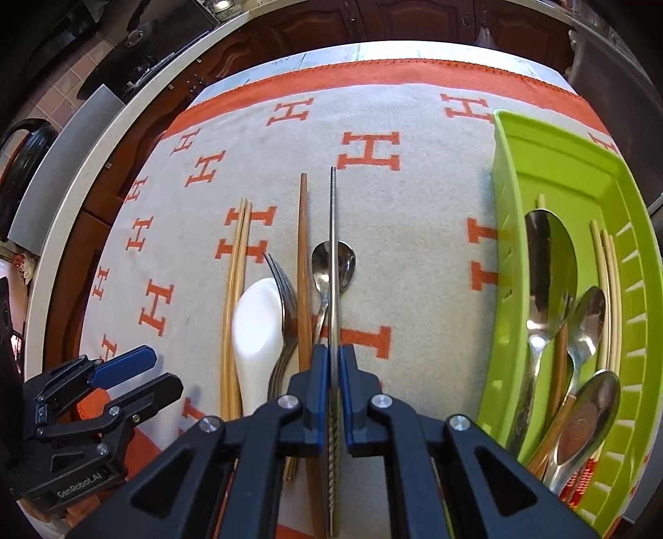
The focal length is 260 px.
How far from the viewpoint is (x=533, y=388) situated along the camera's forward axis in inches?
3.35

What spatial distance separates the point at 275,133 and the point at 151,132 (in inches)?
15.51

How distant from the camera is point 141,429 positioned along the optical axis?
15.3 centimetres

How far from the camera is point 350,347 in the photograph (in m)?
0.116

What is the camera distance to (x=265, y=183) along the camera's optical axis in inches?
7.36

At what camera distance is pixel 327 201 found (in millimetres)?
164

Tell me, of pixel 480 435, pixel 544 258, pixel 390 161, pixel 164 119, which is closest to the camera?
pixel 480 435

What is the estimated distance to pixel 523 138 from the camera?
4.11 inches

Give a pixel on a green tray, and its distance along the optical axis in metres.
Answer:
[514, 175], 0.085 metres

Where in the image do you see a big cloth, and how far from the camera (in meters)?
(414,232), 0.140 meters

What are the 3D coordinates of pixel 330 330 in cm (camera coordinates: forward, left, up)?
(12.7, 0.1, -2.3)

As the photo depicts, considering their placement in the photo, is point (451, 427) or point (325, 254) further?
point (325, 254)

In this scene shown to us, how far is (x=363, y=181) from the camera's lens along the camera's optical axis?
161 millimetres

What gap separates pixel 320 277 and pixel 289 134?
149 mm

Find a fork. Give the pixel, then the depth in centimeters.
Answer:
[286,299], 13.8 centimeters

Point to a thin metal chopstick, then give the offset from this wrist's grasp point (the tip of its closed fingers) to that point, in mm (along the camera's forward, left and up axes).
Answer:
[332,232], offset (15, 1, 67)

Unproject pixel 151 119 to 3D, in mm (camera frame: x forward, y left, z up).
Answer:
(340, 376, 346)

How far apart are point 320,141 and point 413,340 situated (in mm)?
168

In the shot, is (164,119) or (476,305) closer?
(476,305)

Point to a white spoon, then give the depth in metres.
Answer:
[256, 323], 0.133 metres

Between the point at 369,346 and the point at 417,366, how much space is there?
0.027 meters

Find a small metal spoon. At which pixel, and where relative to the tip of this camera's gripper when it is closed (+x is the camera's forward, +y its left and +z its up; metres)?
(344, 265), offset (0.012, -0.006, 0.048)

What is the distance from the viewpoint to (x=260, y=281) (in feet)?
0.497
